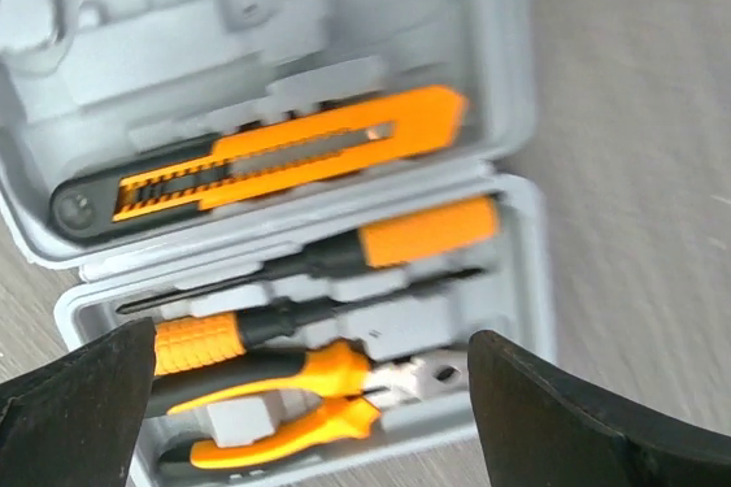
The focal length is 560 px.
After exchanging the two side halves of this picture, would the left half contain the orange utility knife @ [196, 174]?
no
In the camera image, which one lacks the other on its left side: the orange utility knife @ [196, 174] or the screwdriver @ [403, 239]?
the orange utility knife
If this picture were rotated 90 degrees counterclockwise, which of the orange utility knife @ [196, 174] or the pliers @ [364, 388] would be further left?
the orange utility knife
